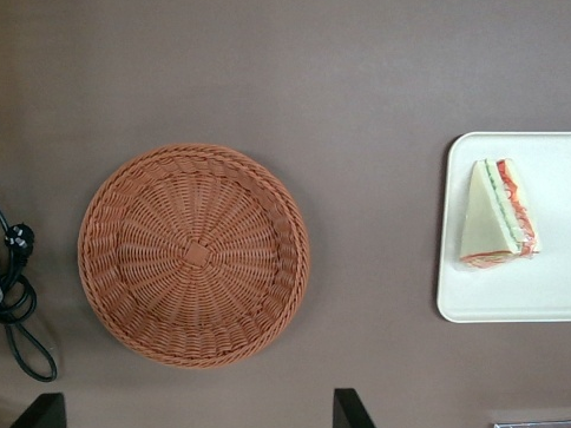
Depth estimate for the surface at (45, 238), please.
(A) 0.606 m
(B) 0.342 m
Answer: (A) 0.606 m
What's the depth of the surface at (124, 96) in this frame?
(A) 1.103 m
(B) 0.590 m
(C) 0.316 m
(D) 2.061 m
Answer: (B) 0.590 m
Distance of the surface at (506, 183) relative to the surface at (45, 238)?
(A) 0.622 m
(B) 0.403 m
Answer: (A) 0.622 m
